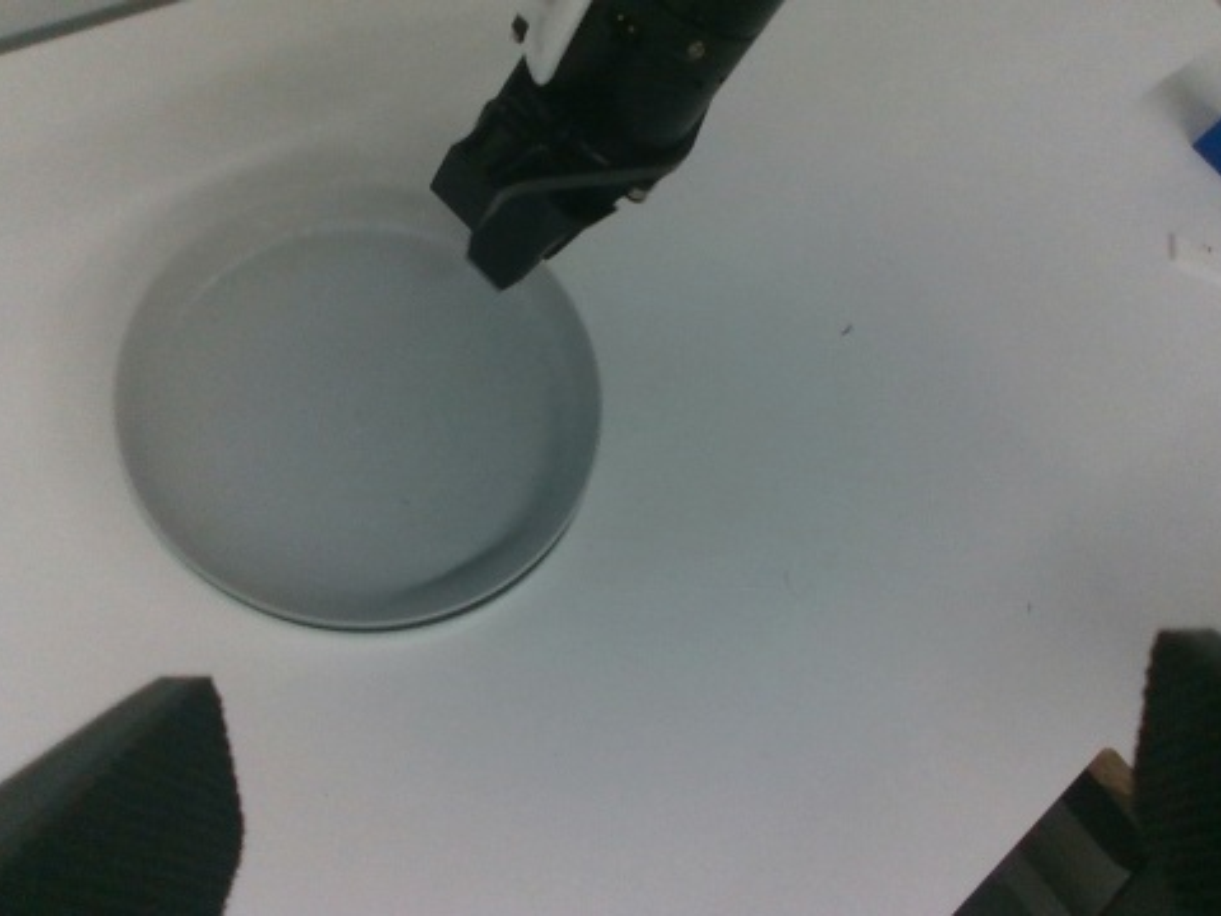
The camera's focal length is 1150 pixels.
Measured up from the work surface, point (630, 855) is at 0 millimeters.
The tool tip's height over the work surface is 330 millimeters.
